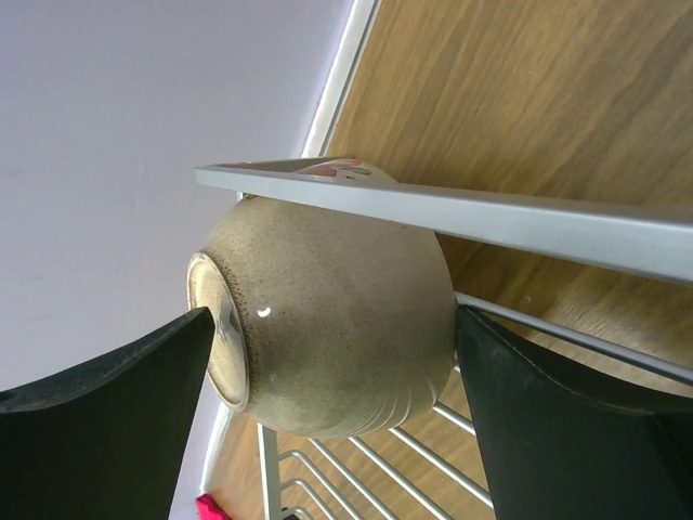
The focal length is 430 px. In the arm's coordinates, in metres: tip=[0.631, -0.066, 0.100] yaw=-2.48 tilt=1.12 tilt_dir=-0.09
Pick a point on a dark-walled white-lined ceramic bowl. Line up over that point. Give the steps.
Dark-walled white-lined ceramic bowl: pixel (332, 306)
Spot straight below the gripper: (332, 318)
Offset right in the image: about 0.016 m
Offset up in the image: about 0.011 m
Image right, in the arm's axes = (cos(yaw), sin(yaw)) = (cos(-2.48), sin(-2.48)) = (-0.789, -0.614)
Image up, in the arm's axes = (-sin(yaw), cos(yaw)) = (0.614, -0.789)
Move = offset right * image right + offset up * image up = 0.016 * (-0.789, -0.614) + 0.011 * (0.614, -0.789) = (-0.006, -0.019) m
Target = tip + move = (0.631, -0.066) + (-0.006, -0.019) = (0.625, -0.085) m
Distance to move = sqrt((-0.006)^2 + (-0.019)^2) = 0.01992 m
Lined up already (within 0.02 m)? 0.01992 < 0.02, so yes
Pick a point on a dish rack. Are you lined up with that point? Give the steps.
Dish rack: pixel (639, 241)
Spot straight below the gripper: (332, 318)
Offset right in the image: about 0.099 m
Offset up in the image: about 0.042 m
Image right, in the arm's axes = (cos(yaw), sin(yaw)) = (cos(-2.48), sin(-2.48)) = (-0.789, -0.614)
Image up, in the arm's axes = (-sin(yaw), cos(yaw)) = (0.614, -0.789)
Move = offset right * image right + offset up * image up = 0.099 * (-0.789, -0.614) + 0.042 * (0.614, -0.789) = (-0.052, -0.094) m
Target = tip + move = (0.631, -0.066) + (-0.052, -0.094) = (0.579, -0.160) m
Distance to move = sqrt((-0.052)^2 + (-0.094)^2) = 0.107 m
Lined up (within 0.02 m)? 0.107 >= 0.02, so no
